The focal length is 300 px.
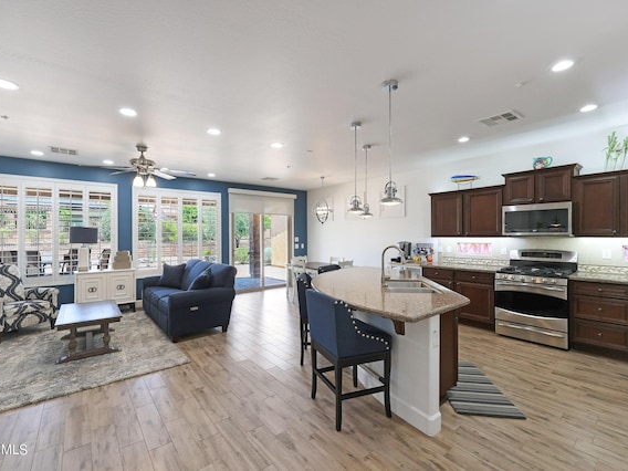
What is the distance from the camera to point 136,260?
5.95 metres

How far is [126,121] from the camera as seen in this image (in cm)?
333

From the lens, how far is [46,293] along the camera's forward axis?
14.4 feet

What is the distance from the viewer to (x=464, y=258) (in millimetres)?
5405

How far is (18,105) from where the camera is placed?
2887mm

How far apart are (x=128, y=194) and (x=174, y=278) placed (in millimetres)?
2094

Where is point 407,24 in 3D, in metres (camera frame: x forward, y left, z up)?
(1.91, -0.59, 1.33)

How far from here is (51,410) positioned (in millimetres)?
2393

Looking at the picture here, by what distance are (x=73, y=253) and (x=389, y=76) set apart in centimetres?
601

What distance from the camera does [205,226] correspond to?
22.6ft

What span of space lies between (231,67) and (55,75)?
1.47 metres

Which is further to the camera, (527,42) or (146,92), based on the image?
(146,92)

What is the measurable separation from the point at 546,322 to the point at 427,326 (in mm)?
2735

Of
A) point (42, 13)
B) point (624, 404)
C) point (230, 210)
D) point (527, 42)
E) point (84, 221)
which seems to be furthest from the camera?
point (230, 210)

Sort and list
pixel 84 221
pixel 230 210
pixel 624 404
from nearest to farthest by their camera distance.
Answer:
1. pixel 624 404
2. pixel 84 221
3. pixel 230 210

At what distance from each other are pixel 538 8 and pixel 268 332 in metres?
4.29

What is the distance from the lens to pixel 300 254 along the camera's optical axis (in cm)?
869

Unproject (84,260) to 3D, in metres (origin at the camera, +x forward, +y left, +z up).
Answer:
(5.21, 4.16, -0.45)

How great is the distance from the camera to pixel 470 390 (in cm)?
275

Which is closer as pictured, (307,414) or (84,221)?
(307,414)

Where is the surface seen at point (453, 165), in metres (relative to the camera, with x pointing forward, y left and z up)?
(5.57, -2.55, 1.29)

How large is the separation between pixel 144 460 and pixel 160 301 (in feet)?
8.71

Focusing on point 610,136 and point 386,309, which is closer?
point 386,309
